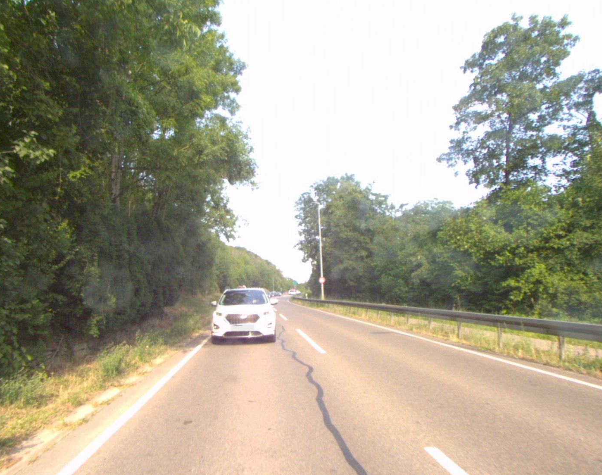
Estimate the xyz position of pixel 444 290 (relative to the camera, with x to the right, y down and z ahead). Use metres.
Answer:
(7.80, 3.08, 22.68)

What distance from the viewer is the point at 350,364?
8.76m

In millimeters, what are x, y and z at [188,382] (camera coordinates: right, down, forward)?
(-2129, 2711, 6859)

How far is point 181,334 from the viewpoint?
1287 cm

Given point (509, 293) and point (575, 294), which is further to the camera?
point (509, 293)

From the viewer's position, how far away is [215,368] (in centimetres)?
820

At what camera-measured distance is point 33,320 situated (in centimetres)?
708

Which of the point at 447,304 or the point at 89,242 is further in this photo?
the point at 447,304

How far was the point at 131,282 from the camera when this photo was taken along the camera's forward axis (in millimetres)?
9678

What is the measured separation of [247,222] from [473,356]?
33.4 meters

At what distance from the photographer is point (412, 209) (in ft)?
173

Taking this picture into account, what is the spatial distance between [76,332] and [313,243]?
212ft

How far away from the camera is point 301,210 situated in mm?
75971

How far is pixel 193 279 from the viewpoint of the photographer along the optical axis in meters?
38.6

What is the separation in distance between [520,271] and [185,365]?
13.4m

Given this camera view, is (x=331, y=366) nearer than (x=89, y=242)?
No

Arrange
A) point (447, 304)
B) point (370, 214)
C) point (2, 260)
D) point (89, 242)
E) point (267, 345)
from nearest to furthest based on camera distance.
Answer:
1. point (2, 260)
2. point (89, 242)
3. point (267, 345)
4. point (447, 304)
5. point (370, 214)

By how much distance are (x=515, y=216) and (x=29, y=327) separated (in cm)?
2064

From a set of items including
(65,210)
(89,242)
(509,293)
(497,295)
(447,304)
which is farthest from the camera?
(447,304)

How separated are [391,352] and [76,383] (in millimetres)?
7516

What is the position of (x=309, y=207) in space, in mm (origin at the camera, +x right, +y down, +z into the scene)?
(920, -5160, 73864)

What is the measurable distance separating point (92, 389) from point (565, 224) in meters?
16.2

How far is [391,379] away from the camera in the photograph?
7.21m
